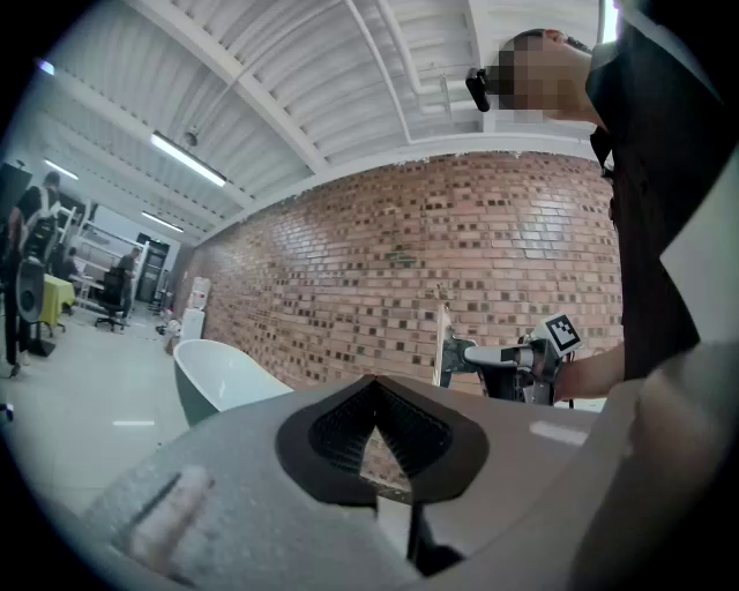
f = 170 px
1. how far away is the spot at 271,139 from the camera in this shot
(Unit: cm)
Depth: 145.8 centimeters.
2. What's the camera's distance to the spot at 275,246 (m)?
1.679 meters from the camera.
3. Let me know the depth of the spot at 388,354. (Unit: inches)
Approximately 37.2 inches.
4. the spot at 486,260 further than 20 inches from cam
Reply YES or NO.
YES.
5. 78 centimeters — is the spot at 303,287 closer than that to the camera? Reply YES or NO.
NO.
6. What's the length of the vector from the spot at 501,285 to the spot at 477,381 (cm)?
Best guess: 50.8 centimeters.
